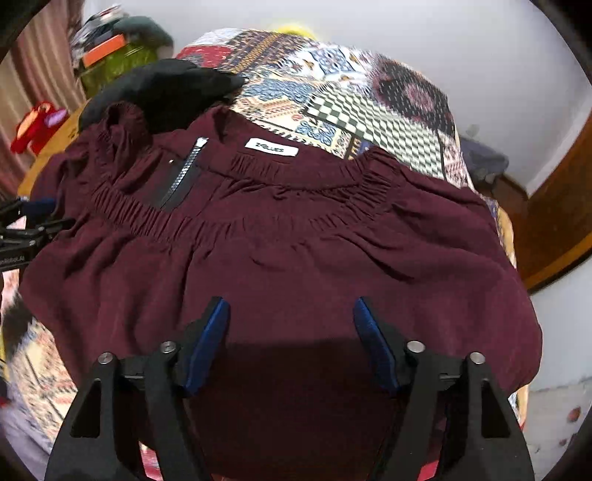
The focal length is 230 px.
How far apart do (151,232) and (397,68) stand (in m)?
0.69

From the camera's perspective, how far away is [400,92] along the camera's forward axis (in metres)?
0.42

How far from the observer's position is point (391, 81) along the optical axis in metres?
0.42

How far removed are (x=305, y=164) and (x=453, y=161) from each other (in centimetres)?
36.0

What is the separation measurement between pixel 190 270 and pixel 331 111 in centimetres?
29.3

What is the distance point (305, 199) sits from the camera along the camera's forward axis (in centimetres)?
20.6

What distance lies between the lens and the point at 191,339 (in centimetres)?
7.8

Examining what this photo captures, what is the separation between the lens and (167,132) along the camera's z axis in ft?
0.82

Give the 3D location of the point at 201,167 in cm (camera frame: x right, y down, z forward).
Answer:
(-8.7, -7.7, 20.6)

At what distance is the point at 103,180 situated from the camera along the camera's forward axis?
0.554 feet

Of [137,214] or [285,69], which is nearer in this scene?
[137,214]

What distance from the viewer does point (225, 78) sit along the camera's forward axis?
24.8cm

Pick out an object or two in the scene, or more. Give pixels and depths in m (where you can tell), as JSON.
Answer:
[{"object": "maroon garment", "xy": [296, 252]}, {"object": "patchwork bedspread", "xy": [333, 100], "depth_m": 0.317}, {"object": "wooden door", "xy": [555, 207]}, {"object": "white label", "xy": [272, 147], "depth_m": 0.250}, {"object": "open zipper", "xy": [192, 163], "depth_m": 0.204}]

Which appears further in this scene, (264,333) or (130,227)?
(130,227)

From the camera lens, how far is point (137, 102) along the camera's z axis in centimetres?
20.4

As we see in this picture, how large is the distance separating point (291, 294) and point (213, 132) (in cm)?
18.3

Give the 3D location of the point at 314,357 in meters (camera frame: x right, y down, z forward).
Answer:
(0.015, 0.066, 0.122)

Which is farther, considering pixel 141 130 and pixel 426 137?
pixel 426 137
